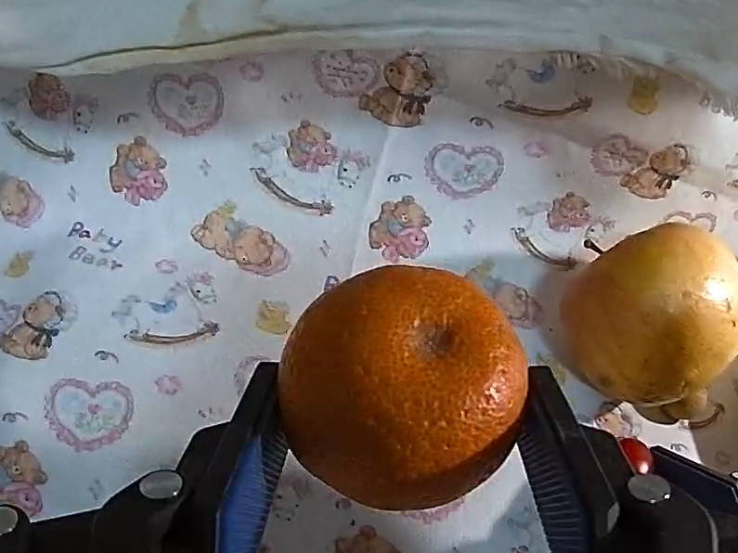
Input: Is the orange @ (403, 374) narrow enough to fit in a gripper that opens to 1 in?
Output: no
Input: Horizontal direction for moving the bear-print cloth @ (63, 274) to the orange @ (403, 374)? (left/right)
Output: right
Input: hey, quick one: if someone slid the orange @ (403, 374) over to the bear-print cloth @ (63, 274), would it be getting closer to the camera or farther from it?
Output: farther
